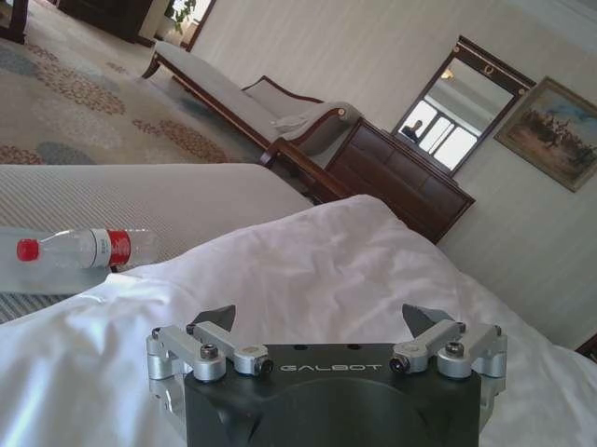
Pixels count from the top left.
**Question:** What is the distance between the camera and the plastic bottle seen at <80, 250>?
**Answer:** 561 mm

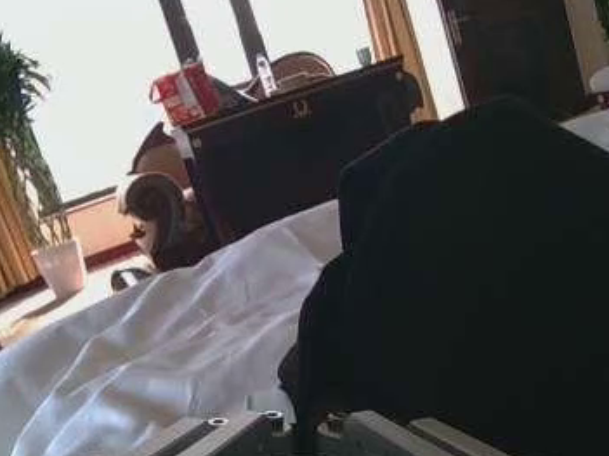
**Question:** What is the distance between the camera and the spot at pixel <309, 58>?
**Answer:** 4791 mm

